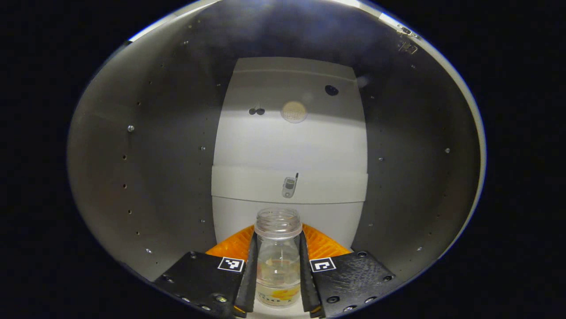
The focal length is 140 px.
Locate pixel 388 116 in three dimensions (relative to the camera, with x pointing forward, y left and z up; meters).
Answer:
(0.200, -0.204, 0.098)

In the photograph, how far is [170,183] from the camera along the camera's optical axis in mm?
148

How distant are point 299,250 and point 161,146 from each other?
194 millimetres

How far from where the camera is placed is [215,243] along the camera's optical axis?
0.268m

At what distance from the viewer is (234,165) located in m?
0.283

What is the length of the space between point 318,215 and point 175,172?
10.97 inches

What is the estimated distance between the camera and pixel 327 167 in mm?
281

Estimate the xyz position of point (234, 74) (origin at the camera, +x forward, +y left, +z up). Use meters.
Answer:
(0.300, 0.129, 0.267)

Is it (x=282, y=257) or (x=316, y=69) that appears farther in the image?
(x=316, y=69)

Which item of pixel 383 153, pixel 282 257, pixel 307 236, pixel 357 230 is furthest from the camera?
pixel 357 230

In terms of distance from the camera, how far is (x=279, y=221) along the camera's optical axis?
10.8 cm

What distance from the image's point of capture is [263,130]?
289 millimetres

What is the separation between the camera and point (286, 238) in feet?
0.311

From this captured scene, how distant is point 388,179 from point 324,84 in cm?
28.9

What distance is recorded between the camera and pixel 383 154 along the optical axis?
22.5cm

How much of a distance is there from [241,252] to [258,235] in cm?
2.3

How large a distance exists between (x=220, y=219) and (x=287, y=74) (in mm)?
436

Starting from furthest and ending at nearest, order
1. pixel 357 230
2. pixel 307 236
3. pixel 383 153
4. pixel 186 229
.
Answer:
pixel 357 230
pixel 383 153
pixel 186 229
pixel 307 236

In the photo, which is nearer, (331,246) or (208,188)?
(331,246)

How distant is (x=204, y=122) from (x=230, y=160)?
4.14 inches

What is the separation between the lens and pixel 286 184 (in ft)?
0.911

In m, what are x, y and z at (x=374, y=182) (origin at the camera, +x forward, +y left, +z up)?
(0.248, -0.194, -0.051)
